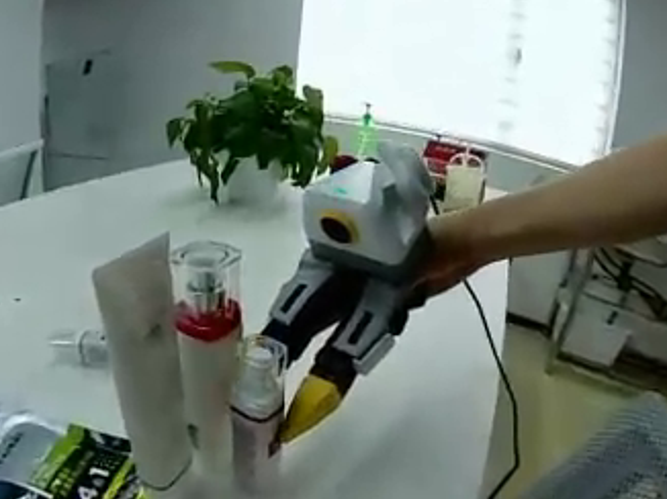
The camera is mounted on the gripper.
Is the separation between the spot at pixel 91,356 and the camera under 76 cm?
Yep.
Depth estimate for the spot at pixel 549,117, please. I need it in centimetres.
Roughly 203 cm.
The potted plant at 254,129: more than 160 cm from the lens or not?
Nope.
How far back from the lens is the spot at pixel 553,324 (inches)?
Roughly 88 in.
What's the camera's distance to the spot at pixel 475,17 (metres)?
Roughly 2.01 m.
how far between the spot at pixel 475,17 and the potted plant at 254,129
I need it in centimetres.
Roughly 179 cm.
